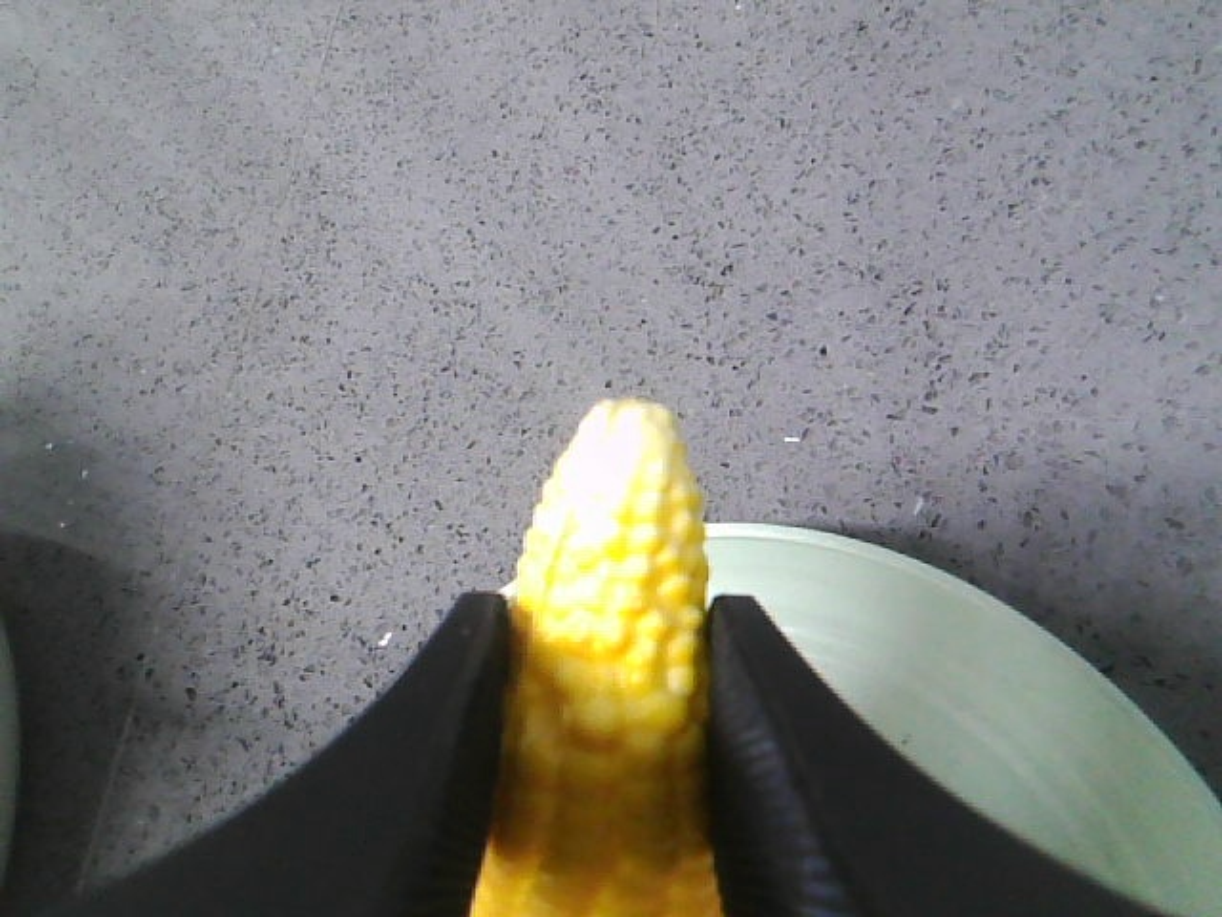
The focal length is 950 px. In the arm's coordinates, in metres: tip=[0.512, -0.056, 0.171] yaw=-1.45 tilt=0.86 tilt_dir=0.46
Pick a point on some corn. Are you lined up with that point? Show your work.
Corn: pixel (600, 820)
Spot straight below the gripper: (611, 669)
Gap right in the picture: about 0.002 m
Gap up in the picture: about -0.018 m
Picture right, in the arm's axes = (cos(yaw), sin(yaw)) = (cos(-1.45), sin(-1.45)) = (0.121, -0.993)
Picture up, in the arm's axes = (-sin(yaw), cos(yaw)) = (0.993, 0.121)
Move = gap right * picture right + gap up * picture up = 0.002 * (0.121, -0.993) + (-0.018) * (0.993, 0.121) = (-0.018, -0.004) m
Goal = tip + move = (0.512, -0.056) + (-0.018, -0.004) = (0.494, -0.060) m
Distance to move = sqrt((-0.018)^2 + (-0.004)^2) = 0.018 m
Lined up (within 0.02 m)? 0.018 < 0.02, so yes
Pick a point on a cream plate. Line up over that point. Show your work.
Cream plate: pixel (1003, 715)
Spot straight below the gripper: (611, 669)
Gap right in the picture: about 0.048 m
Gap up in the picture: about 0.004 m
Picture right, in the arm's axes = (cos(yaw), sin(yaw)) = (cos(-1.45), sin(-1.45)) = (0.121, -0.993)
Picture up, in the arm's axes = (-sin(yaw), cos(yaw)) = (0.993, 0.121)
Move = gap right * picture right + gap up * picture up = 0.048 * (0.121, -0.993) + 0.004 * (0.993, 0.121) = (0.010, -0.047) m
Goal = tip + move = (0.512, -0.056) + (0.010, -0.047) = (0.522, -0.103) m
Distance to move = sqrt(0.010^2 + (-0.047)^2) = 0.048 m
Lined up to begin with (within 0.02 m)? 0.048 >= 0.02, so no
